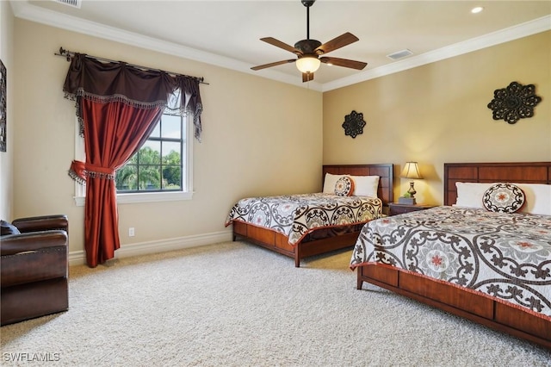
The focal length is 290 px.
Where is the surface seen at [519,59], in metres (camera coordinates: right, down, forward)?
(2.99, -1.52, 3.55)

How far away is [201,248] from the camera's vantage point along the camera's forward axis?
167 inches

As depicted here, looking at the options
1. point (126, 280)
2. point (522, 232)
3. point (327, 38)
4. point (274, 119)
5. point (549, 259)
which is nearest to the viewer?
point (549, 259)

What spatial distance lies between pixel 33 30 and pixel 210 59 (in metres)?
2.07

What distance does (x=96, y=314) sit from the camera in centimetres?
230

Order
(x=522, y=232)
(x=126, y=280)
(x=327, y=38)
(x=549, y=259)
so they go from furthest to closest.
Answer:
1. (x=327, y=38)
2. (x=126, y=280)
3. (x=522, y=232)
4. (x=549, y=259)

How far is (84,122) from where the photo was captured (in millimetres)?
3391

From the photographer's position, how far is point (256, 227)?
420cm

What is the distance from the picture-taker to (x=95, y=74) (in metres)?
3.43

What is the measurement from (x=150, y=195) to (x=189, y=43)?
216 centimetres

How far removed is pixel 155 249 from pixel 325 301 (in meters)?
2.56

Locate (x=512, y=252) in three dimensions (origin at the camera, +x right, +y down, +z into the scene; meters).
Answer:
(1.55, 0.45, 1.89)

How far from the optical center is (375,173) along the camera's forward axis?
498cm

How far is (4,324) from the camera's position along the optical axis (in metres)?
2.07

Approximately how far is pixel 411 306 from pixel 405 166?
2.51 metres

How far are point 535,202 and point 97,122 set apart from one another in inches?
199

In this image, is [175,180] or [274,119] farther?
[274,119]

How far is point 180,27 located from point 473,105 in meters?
3.96

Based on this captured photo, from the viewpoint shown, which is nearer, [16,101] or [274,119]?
[16,101]

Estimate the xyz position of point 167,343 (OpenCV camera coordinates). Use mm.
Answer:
(-716, 1058, 1923)

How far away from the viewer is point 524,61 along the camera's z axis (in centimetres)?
352

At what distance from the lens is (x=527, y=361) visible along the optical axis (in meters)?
1.75

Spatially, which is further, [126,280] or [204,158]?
[204,158]
